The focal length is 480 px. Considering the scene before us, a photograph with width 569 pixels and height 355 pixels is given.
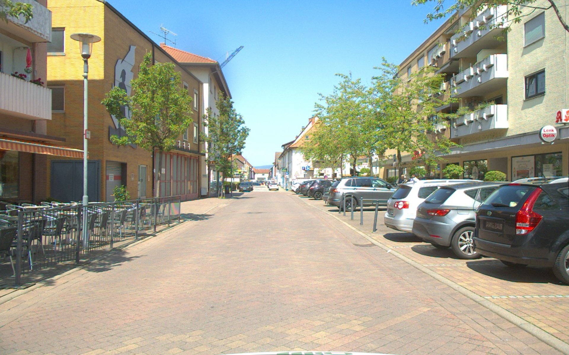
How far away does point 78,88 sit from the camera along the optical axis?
24.1 m

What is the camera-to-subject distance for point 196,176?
139ft

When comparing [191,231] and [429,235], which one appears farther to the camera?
[191,231]

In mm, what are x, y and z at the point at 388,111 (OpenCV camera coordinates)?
(6525, -3985, 31486)

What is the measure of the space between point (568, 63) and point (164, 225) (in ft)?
61.4

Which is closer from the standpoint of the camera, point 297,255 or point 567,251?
point 567,251

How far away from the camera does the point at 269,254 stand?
10.1 metres

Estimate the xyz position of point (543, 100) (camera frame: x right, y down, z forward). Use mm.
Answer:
(12491, -3469, 23529)

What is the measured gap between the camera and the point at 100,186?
23.9 metres

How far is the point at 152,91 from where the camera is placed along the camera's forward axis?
1884 centimetres

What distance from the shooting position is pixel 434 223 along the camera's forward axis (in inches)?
374

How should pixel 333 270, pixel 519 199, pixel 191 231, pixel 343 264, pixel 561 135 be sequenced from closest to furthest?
pixel 519 199 < pixel 333 270 < pixel 343 264 < pixel 191 231 < pixel 561 135

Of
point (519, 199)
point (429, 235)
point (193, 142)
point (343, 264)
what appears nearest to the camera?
point (519, 199)

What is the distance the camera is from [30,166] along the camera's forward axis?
58.8 feet

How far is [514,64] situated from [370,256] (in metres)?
20.8

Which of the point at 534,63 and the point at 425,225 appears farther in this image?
the point at 534,63

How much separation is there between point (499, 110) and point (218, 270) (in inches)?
921

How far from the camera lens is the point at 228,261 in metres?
9.08

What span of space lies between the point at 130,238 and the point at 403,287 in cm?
843

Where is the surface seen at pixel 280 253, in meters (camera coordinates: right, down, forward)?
(-0.19, 1.61, 10.18)

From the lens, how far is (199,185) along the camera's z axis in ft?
141

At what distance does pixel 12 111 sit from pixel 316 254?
11783mm

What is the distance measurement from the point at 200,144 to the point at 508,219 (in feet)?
126
